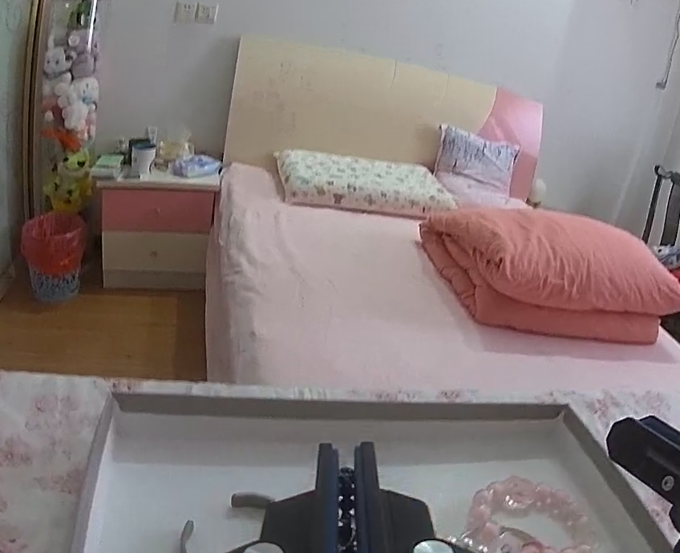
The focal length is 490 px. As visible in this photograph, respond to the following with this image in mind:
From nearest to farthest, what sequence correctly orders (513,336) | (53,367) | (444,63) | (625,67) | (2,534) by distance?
(2,534) → (513,336) → (53,367) → (444,63) → (625,67)

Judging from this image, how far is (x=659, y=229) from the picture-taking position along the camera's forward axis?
2317 mm

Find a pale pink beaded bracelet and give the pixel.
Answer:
[532, 522]

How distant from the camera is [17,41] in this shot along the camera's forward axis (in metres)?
1.45

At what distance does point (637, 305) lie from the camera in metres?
1.19

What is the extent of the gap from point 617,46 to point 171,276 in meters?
2.58

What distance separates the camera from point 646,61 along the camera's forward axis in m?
2.31

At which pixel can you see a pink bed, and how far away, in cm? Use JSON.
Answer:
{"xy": [348, 297], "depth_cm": 118.4}

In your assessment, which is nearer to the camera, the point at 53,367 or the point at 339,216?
the point at 53,367

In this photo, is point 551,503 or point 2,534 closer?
point 2,534

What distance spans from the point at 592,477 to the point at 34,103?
7.186ft

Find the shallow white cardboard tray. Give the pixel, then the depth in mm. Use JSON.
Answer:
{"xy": [629, 498], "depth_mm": 260}

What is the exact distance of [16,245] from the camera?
1778 mm

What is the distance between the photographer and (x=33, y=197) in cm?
184.3

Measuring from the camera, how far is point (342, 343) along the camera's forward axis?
1004 mm

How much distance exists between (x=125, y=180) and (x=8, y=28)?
2.612 ft

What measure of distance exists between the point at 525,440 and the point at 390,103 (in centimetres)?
194.5

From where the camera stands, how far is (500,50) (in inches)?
83.86

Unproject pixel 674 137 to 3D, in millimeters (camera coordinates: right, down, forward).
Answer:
(2116, -961, 2539)

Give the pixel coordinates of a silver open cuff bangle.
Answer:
(188, 550)

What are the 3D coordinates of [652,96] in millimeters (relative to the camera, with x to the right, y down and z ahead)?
(1870, -1157, 2420)
